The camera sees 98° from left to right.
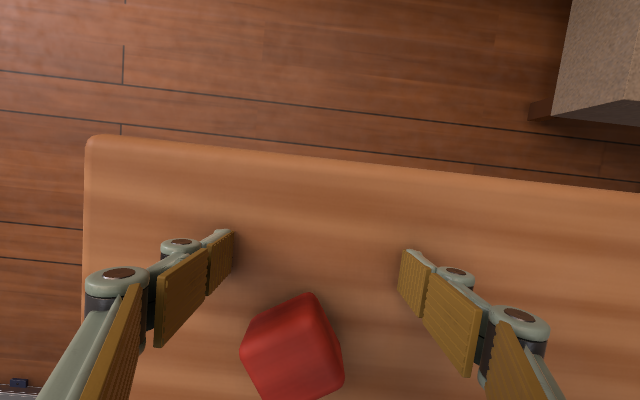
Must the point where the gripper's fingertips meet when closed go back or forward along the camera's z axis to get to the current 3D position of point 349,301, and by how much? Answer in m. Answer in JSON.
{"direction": "forward", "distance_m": 0.020}

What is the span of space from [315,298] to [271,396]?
0.210 ft

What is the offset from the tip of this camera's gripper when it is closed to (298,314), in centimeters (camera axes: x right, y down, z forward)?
(-1.2, 2.5, -1.7)

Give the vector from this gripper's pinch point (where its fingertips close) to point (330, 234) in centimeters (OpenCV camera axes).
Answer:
(1.0, -2.1, 1.4)

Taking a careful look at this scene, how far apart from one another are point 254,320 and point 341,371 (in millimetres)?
68

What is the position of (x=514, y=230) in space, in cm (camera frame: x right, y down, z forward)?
(14.7, 2.3, 21.1)

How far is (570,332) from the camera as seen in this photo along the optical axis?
221 millimetres

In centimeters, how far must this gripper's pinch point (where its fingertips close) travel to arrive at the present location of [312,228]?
3.0

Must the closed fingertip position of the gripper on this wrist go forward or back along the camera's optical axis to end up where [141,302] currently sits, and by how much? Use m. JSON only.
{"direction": "back", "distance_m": 0.086}

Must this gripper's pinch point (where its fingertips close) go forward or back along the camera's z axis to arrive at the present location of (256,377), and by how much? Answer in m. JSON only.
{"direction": "back", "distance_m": 0.022}

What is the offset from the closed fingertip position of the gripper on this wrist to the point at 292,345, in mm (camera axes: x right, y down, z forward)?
(-15, 41, -25)

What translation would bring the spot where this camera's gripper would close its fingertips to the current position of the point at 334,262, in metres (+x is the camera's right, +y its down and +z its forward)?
(0.013, 0.000, 0.017)

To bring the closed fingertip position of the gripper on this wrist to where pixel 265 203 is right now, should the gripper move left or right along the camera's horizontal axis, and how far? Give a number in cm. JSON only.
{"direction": "left", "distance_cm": 3.8}

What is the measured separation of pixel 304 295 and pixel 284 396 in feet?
0.200

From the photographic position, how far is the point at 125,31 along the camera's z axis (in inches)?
36.94

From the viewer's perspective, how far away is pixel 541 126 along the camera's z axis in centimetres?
99.7

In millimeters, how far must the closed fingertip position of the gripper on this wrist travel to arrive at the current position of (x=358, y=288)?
42

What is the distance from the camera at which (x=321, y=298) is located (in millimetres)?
214

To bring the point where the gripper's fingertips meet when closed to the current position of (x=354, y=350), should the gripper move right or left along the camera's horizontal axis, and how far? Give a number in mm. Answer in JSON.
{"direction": "right", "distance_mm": 29}

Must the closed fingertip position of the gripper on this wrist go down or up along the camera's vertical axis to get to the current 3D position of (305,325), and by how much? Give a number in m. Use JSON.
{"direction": "down", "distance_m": 0.029}
